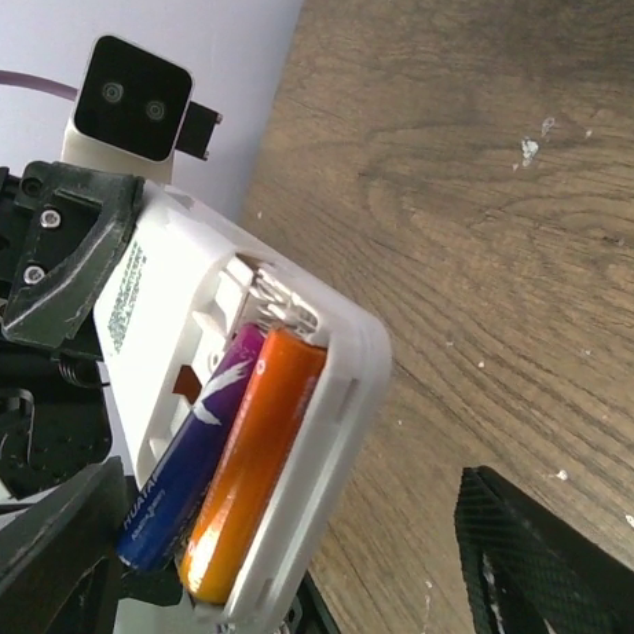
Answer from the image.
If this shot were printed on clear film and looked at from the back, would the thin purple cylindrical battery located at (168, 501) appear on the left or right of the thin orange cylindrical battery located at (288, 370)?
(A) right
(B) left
(A) right
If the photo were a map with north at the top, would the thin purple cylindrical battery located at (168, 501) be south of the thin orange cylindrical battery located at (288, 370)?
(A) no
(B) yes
(B) yes
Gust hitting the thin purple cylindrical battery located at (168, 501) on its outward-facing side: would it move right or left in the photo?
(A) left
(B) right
(B) right
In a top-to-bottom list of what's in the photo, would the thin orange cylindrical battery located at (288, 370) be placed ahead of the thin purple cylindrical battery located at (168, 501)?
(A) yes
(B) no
(A) yes
